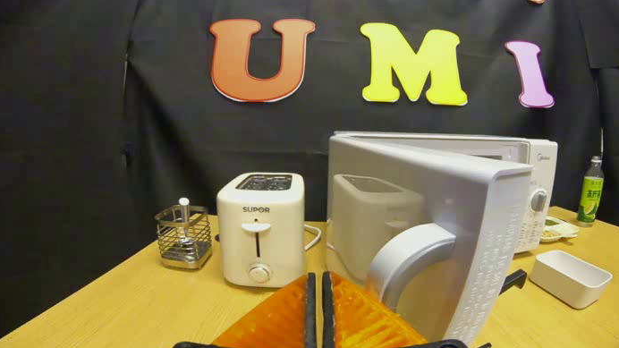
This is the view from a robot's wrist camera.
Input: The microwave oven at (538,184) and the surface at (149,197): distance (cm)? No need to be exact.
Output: 94 centimetres
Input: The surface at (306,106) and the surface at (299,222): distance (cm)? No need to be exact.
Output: 49 centimetres
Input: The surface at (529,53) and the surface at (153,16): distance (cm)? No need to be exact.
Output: 129 centimetres
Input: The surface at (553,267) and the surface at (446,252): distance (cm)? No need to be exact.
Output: 34 centimetres
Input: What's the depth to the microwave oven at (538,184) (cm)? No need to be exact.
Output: 37 centimetres
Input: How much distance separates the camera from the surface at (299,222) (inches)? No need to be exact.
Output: 15 inches
